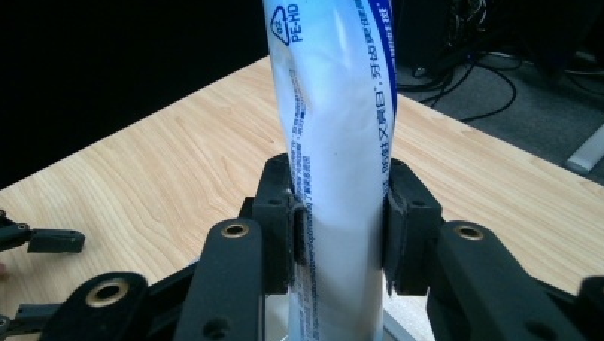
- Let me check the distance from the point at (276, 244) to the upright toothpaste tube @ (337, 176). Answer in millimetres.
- Close to 22 mm.
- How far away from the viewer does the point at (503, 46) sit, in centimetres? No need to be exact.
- That's 167 cm.
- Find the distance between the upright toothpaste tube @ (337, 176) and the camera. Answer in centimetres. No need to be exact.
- About 8 cm from the camera.
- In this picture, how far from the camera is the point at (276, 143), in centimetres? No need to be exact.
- 38 cm or so.
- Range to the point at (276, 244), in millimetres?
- Its depth is about 78 mm.
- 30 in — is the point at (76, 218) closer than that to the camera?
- Yep.
